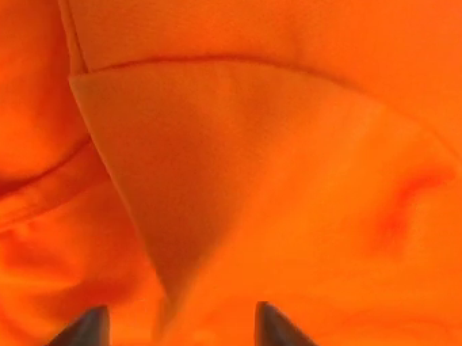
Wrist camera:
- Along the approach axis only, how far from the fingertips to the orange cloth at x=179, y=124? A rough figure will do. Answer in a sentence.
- That'd be 85 millimetres.
